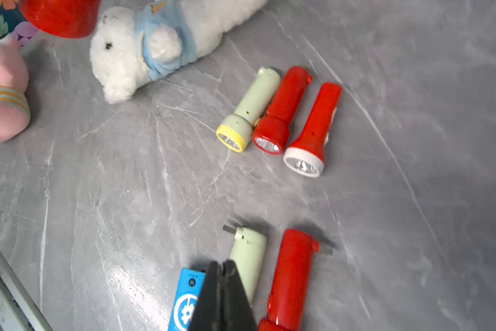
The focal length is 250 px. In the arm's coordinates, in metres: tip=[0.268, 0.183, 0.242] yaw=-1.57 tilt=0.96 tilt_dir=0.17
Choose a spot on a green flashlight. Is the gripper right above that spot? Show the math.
Green flashlight: at (249, 260)
Going straight down, the gripper lands at: (259, 273)
Gap right in the picture ≈ -0.010 m
Gap up in the picture ≈ 0.012 m
Picture right, in the arm's axes = (cos(yaw), sin(yaw)) = (cos(-1.57), sin(-1.57)) = (0.001, -1.000)
Picture up, in the arm's axes = (-sin(yaw), cos(yaw)) = (1.000, 0.001)
Move = gap right × picture right + gap up × picture up = -0.010 × (0.001, -1.000) + 0.012 × (1.000, 0.001) = (0.012, 0.010) m
Target = tip + move = (0.268, 0.183) + (0.012, 0.010) = (0.280, 0.193) m
Distance to move = √(0.012² + 0.010²) = 0.016 m
Lined up (within 0.02 m)? 0.016 < 0.02, so yes
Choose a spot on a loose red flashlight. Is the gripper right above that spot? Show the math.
Loose red flashlight: at (292, 282)
Going straight down, the gripper lands at: (259, 273)
Gap right in the picture ≈ 0.033 m
Gap up in the picture ≈ -0.007 m
Picture right, in the arm's axes = (cos(yaw), sin(yaw)) = (cos(-1.57), sin(-1.57)) = (0.001, -1.000)
Picture up, in the arm's axes = (-sin(yaw), cos(yaw)) = (1.000, 0.001)
Move = gap right × picture right + gap up × picture up = 0.033 × (0.001, -1.000) + (-0.007) × (1.000, 0.001) = (-0.007, -0.033) m
Target = tip + move = (0.268, 0.183) + (-0.007, -0.033) = (0.261, 0.150) m
Distance to move = √((-0.007)² + (-0.033)²) = 0.034 m
Lined up (within 0.02 m)? 0.034 ≥ 0.02, so no
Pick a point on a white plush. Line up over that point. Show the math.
White plush: at (156, 42)
Going straight down, the gripper lands at: (259, 273)
Gap right in the picture ≈ -0.103 m
Gap up in the picture ≈ 0.237 m
Picture right, in the arm's axes = (cos(yaw), sin(yaw)) = (cos(-1.57), sin(-1.57)) = (0.001, -1.000)
Picture up, in the arm's axes = (-sin(yaw), cos(yaw)) = (1.000, 0.001)
Move = gap right × picture right + gap up × picture up = -0.103 × (0.001, -1.000) + 0.237 × (1.000, 0.001) = (0.237, 0.103) m
Target = tip + move = (0.268, 0.183) + (0.237, 0.103) = (0.505, 0.286) m
Distance to move = √(0.237² + 0.103²) = 0.258 m
Lined up already (within 0.02 m)? 0.258 ≥ 0.02, so no
